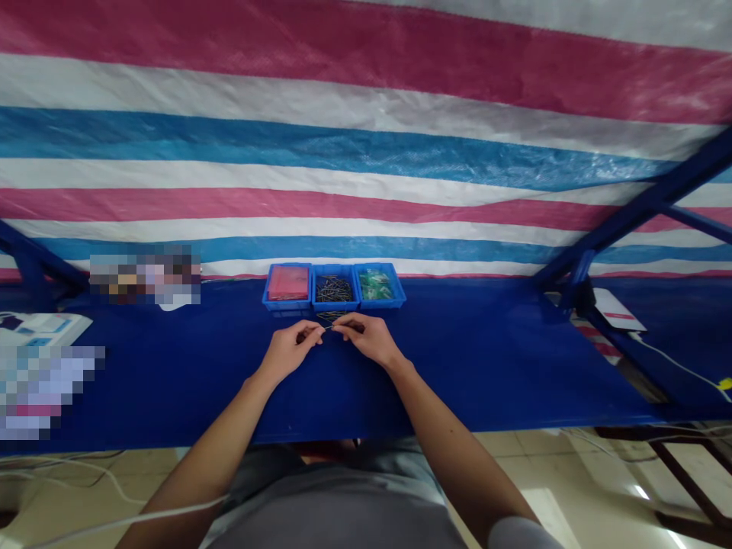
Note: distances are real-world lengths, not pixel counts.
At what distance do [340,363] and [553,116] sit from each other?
56.2cm

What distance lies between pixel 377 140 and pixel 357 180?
0.080 meters

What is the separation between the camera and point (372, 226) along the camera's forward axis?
52.2 centimetres

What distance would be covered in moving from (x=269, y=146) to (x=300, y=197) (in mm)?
115

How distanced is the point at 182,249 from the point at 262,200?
213 mm

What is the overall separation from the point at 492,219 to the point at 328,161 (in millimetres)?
365

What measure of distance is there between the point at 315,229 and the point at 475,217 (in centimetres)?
33.7

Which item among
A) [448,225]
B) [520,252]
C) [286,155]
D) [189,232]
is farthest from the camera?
[520,252]

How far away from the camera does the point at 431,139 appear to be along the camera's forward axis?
1.196 feet

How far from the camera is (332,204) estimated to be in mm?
459

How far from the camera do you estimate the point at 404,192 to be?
426 millimetres

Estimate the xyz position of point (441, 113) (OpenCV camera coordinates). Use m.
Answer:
(0.098, -0.280, 0.325)

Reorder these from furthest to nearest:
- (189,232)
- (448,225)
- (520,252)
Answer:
(520,252) > (448,225) > (189,232)

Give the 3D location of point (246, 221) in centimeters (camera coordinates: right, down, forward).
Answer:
(-24.4, -14.2, 46.7)

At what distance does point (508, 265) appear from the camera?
2.100ft

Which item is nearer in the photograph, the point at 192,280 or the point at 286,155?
the point at 286,155

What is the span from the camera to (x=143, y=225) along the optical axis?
41.3cm

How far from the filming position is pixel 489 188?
1.397 ft

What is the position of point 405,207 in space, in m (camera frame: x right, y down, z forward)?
(0.074, -0.170, 0.465)

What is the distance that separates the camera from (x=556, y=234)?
551 millimetres

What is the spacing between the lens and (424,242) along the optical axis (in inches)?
22.34

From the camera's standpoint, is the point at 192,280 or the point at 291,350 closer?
the point at 291,350

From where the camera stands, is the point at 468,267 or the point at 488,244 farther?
the point at 468,267
